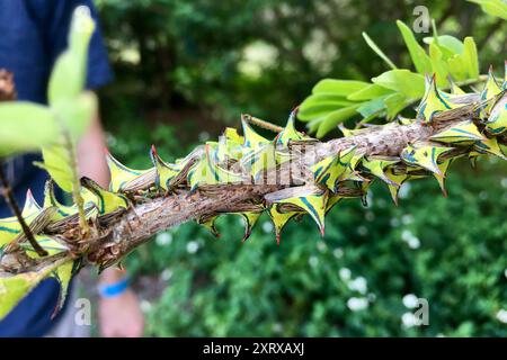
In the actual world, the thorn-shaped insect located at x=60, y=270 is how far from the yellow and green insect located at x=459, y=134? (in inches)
3.2 in

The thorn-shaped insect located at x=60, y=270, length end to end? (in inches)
0.5 in

